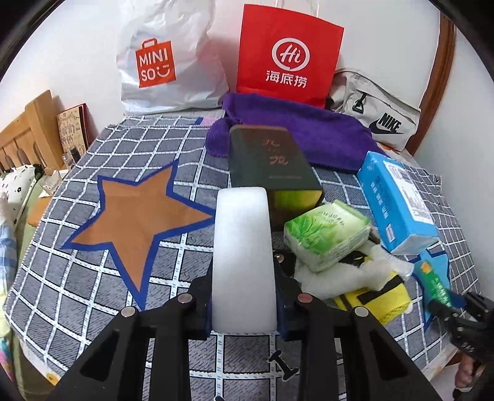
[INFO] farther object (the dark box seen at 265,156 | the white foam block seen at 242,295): The dark box.
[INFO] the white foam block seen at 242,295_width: 30 mm.
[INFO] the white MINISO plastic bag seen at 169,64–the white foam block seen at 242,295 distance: 386 mm.
